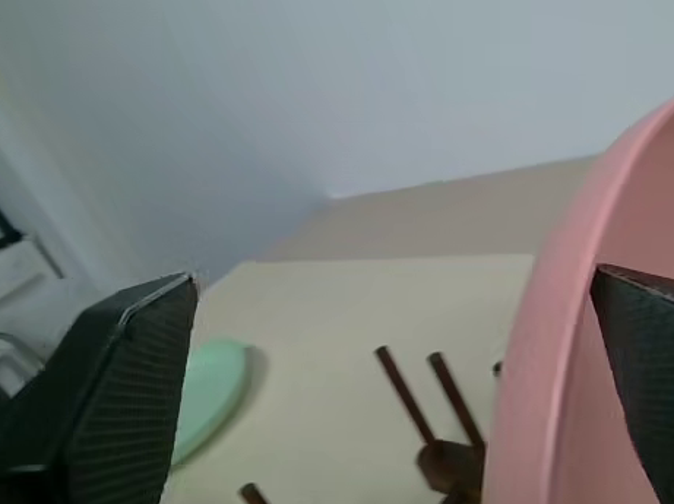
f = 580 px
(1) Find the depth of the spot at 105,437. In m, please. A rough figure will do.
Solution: 0.07 m
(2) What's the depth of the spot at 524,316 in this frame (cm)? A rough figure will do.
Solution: 10 cm
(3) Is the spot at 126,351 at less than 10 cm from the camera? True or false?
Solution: True
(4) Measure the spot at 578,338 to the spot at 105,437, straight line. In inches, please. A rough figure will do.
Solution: 3 in
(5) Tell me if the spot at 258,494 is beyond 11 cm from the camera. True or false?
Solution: True
